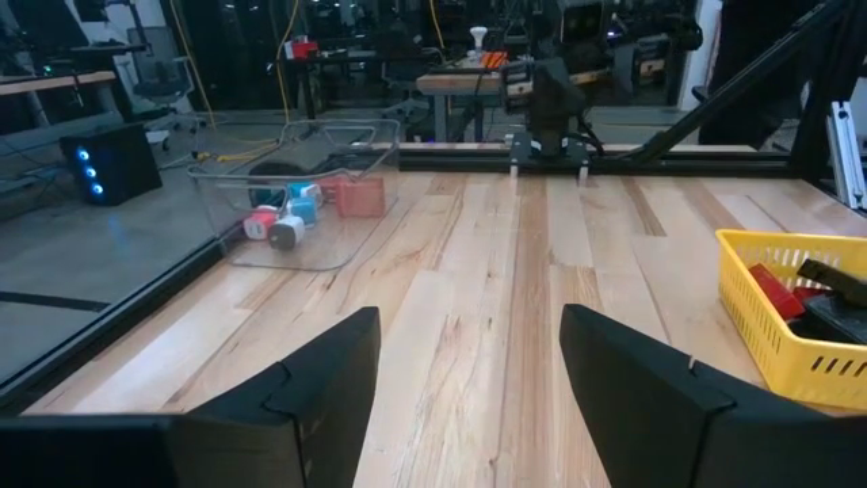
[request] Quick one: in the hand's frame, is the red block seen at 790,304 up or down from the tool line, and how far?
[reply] The gripper should go 0.089 meters down.
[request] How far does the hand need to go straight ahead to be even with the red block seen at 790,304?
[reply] Looks like 0.183 meters.
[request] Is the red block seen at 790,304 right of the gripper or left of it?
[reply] Confirmed: right.
